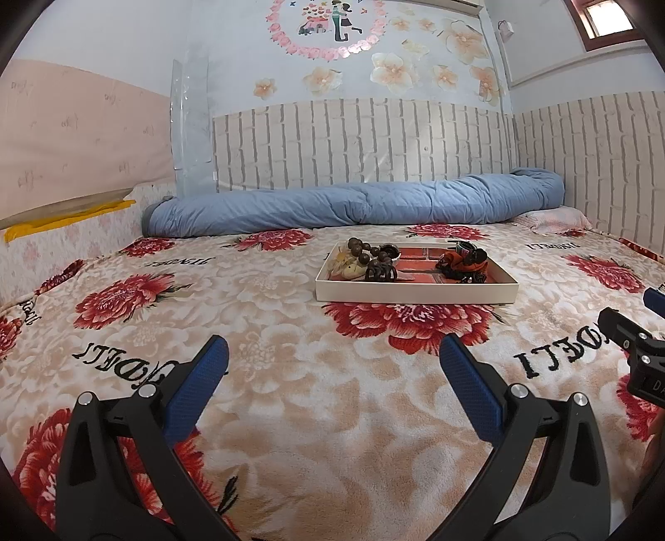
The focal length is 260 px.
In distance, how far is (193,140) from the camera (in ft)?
4.02

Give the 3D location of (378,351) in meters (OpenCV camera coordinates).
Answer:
(0.051, 0.097, 0.277)

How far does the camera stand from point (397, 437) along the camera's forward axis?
0.531 ft

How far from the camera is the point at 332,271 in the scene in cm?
50.5

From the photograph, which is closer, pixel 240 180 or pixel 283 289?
pixel 283 289

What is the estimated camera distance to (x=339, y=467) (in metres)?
0.14

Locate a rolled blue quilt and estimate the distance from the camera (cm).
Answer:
[353, 206], 93.9 cm

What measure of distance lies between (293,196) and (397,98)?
846 mm

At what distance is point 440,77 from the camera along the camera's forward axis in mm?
1107

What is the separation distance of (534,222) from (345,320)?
3.133ft

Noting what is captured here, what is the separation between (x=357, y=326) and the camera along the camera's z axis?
12.96 inches

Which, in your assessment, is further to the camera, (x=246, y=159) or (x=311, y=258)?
(x=246, y=159)

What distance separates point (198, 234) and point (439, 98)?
1444 mm

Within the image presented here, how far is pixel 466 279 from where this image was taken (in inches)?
16.85

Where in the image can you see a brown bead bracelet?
(366,252)

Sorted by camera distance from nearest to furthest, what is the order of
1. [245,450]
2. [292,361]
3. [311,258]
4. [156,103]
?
[245,450] → [292,361] → [311,258] → [156,103]

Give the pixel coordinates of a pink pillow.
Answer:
(557, 221)

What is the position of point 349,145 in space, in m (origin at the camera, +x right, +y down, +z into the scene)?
(0.092, -0.639, 1.267)

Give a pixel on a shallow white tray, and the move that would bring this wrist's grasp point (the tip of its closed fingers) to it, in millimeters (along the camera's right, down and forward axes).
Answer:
[416,292], offset (124, 6, 234)

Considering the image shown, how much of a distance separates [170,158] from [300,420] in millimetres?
1508

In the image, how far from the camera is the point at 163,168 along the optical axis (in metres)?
1.10
